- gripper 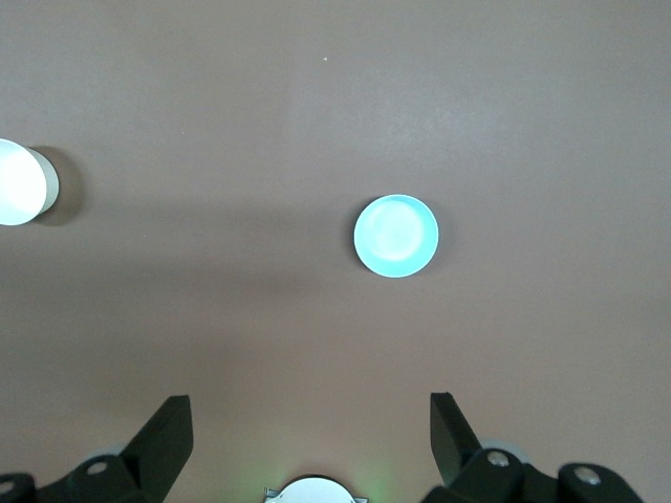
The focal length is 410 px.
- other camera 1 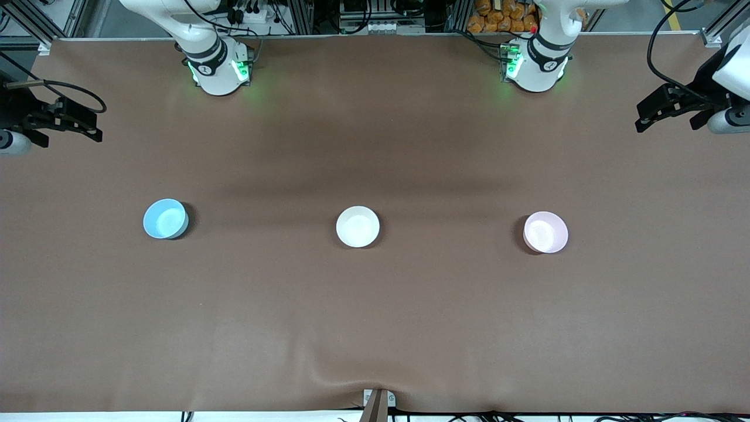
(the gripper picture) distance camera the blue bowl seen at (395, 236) 0.611m
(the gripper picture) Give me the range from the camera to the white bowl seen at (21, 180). 0.561m
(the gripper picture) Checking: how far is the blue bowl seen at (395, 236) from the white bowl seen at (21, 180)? 0.536m
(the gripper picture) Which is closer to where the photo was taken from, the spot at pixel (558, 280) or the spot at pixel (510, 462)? the spot at pixel (510, 462)
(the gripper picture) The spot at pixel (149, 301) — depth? 0.650m
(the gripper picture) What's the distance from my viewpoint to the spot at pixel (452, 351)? 0.657m
